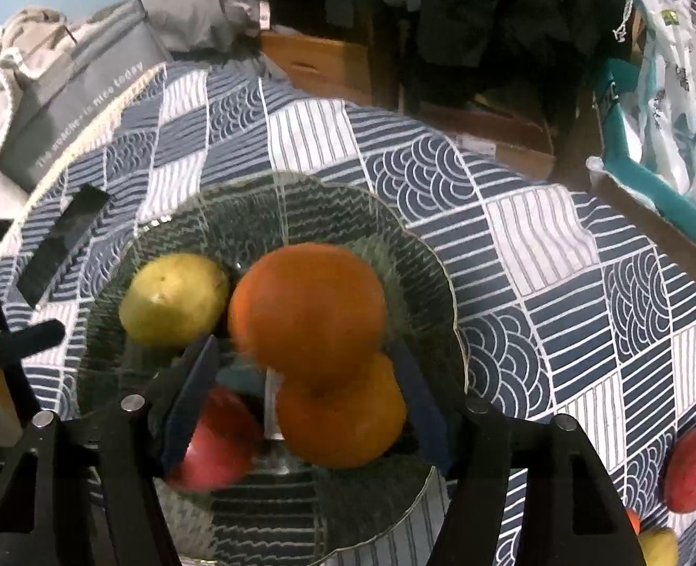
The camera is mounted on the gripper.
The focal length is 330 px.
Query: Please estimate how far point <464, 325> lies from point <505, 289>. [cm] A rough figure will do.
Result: Looks like 4 centimetres.
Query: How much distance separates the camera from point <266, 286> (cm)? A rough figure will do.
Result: Looks like 13 centimetres.
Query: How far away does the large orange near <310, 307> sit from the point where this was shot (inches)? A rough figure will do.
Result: That's 5 inches.
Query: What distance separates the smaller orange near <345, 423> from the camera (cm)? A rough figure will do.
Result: Maybe 14 centimetres.
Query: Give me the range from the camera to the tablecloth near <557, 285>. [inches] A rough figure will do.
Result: About 7 inches from the camera.
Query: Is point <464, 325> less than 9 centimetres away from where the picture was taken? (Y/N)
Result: N
